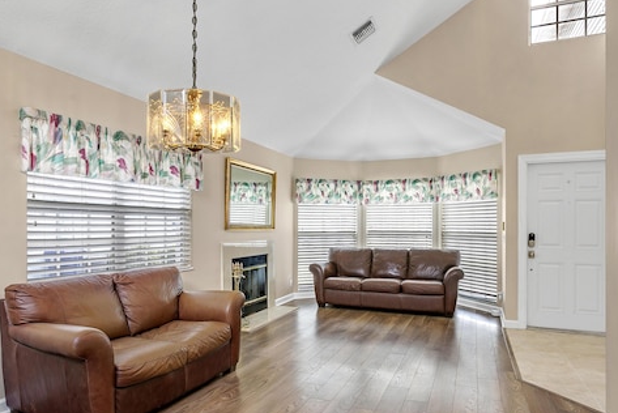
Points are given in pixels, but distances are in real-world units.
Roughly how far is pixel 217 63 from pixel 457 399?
3.53 meters

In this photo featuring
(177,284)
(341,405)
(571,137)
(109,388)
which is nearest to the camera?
(109,388)

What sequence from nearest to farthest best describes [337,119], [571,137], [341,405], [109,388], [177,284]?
[109,388] < [341,405] < [177,284] < [571,137] < [337,119]

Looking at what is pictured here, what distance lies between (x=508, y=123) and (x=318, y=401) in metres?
4.00

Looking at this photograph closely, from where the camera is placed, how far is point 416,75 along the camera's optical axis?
17.6 ft

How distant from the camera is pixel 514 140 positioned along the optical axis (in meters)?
4.94

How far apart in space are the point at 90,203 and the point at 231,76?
6.08 feet

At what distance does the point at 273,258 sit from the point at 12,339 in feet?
12.6

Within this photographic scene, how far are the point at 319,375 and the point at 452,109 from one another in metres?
3.76

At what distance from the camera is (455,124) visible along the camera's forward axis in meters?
6.01

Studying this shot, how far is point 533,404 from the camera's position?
110 inches

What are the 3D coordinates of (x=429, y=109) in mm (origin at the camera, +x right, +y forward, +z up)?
(1722, 5921, 1389)

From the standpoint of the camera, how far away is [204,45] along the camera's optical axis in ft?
11.8

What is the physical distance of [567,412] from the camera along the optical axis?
2.68 metres

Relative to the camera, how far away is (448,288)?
5.49 meters

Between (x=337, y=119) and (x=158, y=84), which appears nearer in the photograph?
(x=158, y=84)

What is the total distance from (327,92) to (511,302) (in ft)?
11.6

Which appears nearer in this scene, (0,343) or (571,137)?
(0,343)

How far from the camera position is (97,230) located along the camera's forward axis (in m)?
3.41

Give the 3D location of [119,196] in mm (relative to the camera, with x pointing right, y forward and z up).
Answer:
(-1729, 3617, 85)

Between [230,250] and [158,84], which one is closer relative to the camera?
[158,84]

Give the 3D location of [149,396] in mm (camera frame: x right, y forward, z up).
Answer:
(-1038, 2512, -1238)

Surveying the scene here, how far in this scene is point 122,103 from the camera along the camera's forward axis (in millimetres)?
3648
